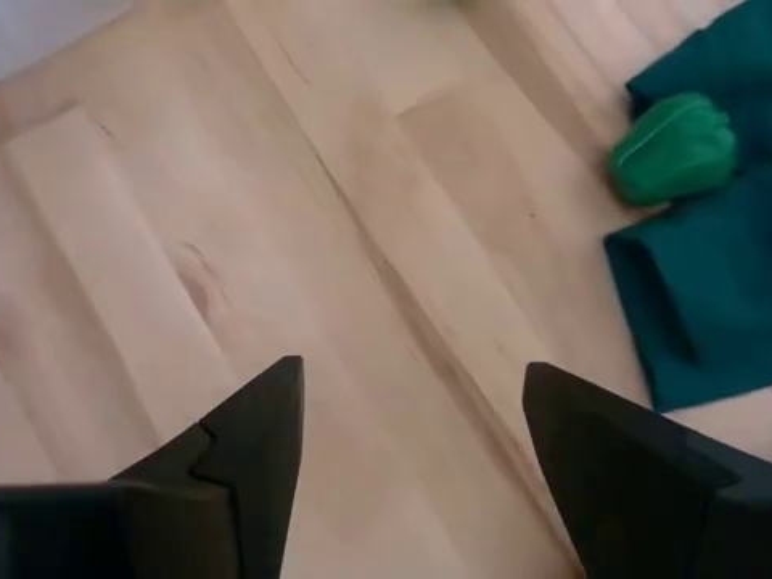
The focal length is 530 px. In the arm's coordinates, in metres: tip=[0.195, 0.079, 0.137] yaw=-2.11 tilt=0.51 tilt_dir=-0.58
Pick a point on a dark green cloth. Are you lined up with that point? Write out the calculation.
Dark green cloth: pixel (745, 272)
Where the gripper would land: (376, 379)
Gap right in the image: about 0.179 m
Gap up in the image: about 0.051 m
Image right, in the arm's axes = (cos(yaw), sin(yaw)) = (cos(-2.11), sin(-2.11)) = (-0.513, -0.858)
Image up, in the arm's axes = (-sin(yaw), cos(yaw)) = (0.858, -0.513)
Move = gap right * image right + gap up * image up = 0.179 * (-0.513, -0.858) + 0.051 * (0.858, -0.513) = (-0.048, -0.180) m
Goal = tip + move = (0.195, 0.079) + (-0.048, -0.180) = (0.147, -0.101) m
Length of the move = sqrt((-0.048)^2 + (-0.180)^2) = 0.186 m
Lined up (within 0.02 m)? 0.186 >= 0.02, so no
